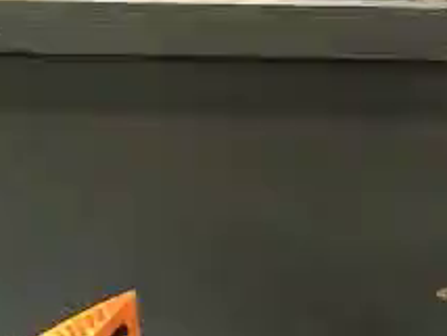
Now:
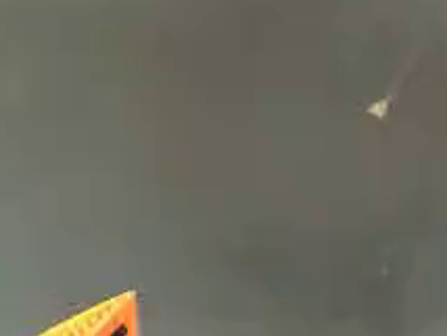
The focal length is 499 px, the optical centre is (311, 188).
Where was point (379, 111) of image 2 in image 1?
[443, 294]
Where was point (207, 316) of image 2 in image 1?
out of view
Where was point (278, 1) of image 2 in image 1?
[371, 221]
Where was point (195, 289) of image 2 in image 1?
out of view
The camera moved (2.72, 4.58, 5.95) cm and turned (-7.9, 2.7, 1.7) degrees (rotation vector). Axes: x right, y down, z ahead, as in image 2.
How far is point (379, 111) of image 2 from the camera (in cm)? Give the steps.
Match in image 1: (443, 294)
Lens distortion: small
With the camera's turn undone = (443, 294) rotated by (7.9, -2.7, -1.7) degrees = (418, 219)
Shift in y = 219 - 111 = 108 px
Pixels from centre = 219 - 188 = 31 px
Depth = (focal length × move down - pixels from centre × move ahead) / shift = (499 × 4.58 - 31 × 5.95) / 108 = (2285.42 - 184.45) / 108 = 2100.97 / 108 = 19.5 cm
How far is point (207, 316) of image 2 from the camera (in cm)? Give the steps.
Match in image 1: out of view, so can't triangulate
Depth ≈ 24.0 cm
